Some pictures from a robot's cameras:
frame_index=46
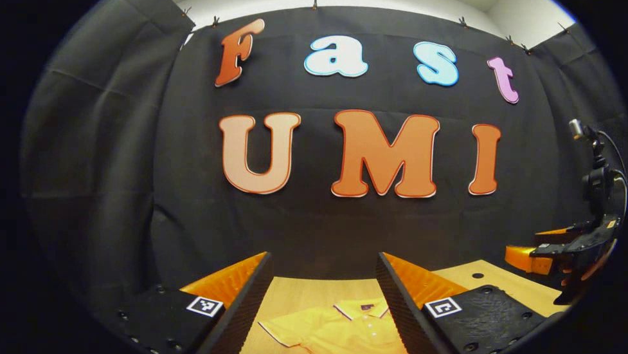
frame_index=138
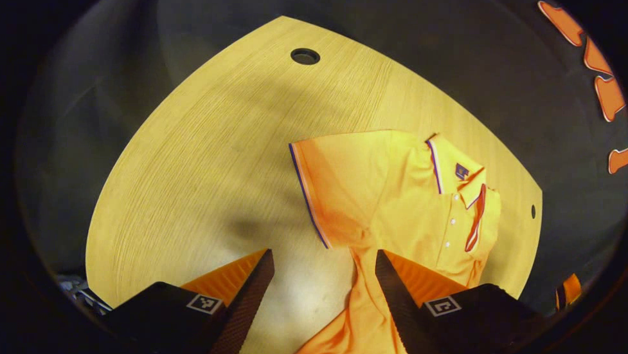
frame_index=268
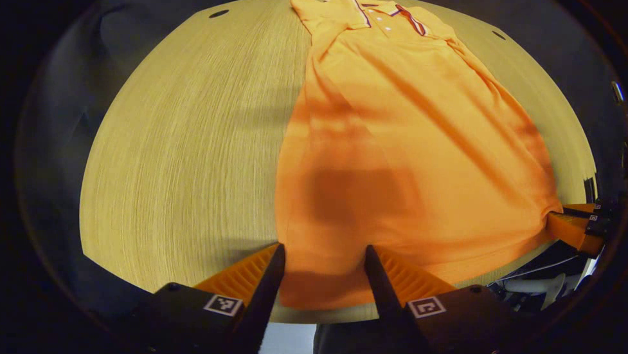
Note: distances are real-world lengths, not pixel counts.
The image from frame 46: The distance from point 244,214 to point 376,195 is 49.1 centimeters.
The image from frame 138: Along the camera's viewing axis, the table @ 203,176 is 23.9 centimeters out.
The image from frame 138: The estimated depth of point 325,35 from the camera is 36.6 centimeters.
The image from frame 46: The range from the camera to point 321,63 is 66.1 centimeters.
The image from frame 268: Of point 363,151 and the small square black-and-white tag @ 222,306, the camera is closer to the small square black-and-white tag @ 222,306.
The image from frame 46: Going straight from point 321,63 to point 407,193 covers 62.4 centimeters.
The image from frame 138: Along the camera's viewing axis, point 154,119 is 23.7 centimeters out.
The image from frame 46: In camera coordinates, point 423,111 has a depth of 63.4 centimeters.
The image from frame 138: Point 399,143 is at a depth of 31.3 centimeters.
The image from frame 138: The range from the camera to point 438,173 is 31.2 centimeters.
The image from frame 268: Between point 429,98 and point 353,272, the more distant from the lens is point 429,98.
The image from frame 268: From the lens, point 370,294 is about 13.5 centimeters away.
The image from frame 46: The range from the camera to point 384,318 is 43.1 centimeters.
